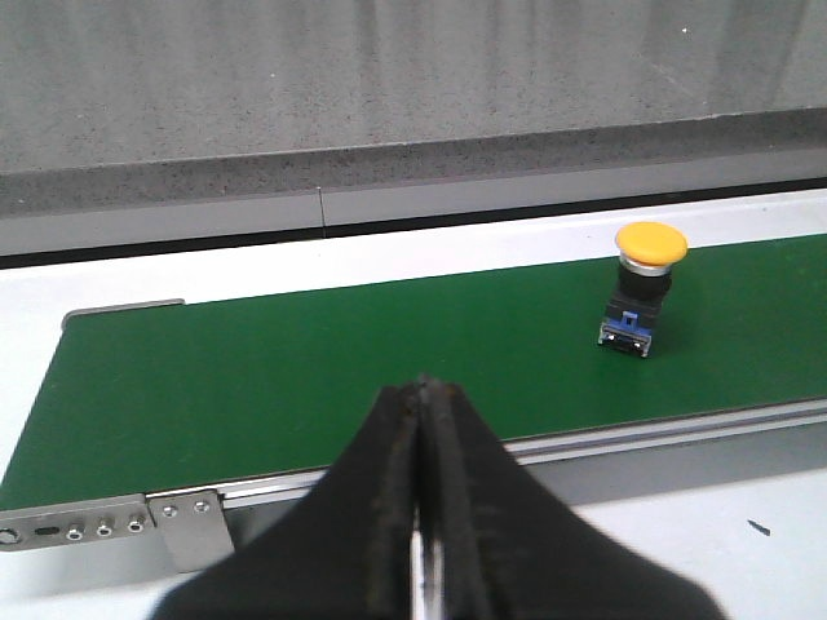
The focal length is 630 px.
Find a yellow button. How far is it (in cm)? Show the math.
Location: (648, 242)
Edges: (617, 244), (686, 244)
Span in the image = 686 - 617 = 69 px
True span ≈ 3.6 cm
Depth = focal length · true span / span in the image = 630 · 3.6 / 69 = 32.9 cm
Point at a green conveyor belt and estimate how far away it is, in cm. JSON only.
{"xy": [173, 397], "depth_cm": 36.8}
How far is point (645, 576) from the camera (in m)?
0.062
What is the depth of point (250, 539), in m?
0.367
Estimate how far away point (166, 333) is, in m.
0.411
